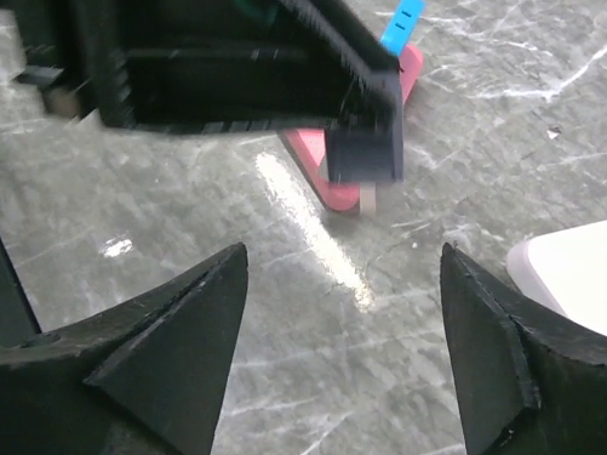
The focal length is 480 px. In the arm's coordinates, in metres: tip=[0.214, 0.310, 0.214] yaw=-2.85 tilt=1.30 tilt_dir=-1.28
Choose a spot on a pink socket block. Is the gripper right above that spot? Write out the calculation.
Pink socket block: pixel (342, 198)
Going straight down, the gripper lands at: (346, 344)
Offset right in the picture: about -0.004 m
Offset up in the picture: about 0.098 m
Picture right, in the arm's axes = (cos(yaw), sin(yaw)) = (cos(-2.85), sin(-2.85)) = (-0.958, -0.287)
Picture up, in the arm's axes = (-sin(yaw), cos(yaw)) = (0.287, -0.958)
Move = offset right * picture right + offset up * picture up = -0.004 * (-0.958, -0.287) + 0.098 * (0.287, -0.958) = (0.032, -0.093) m
New position = tip + move = (0.214, 0.310) + (0.032, -0.093) = (0.246, 0.217) m
Distance to move = sqrt(0.032^2 + (-0.093)^2) = 0.098 m
Lined up (within 0.02 m)? 0.098 >= 0.02, so no
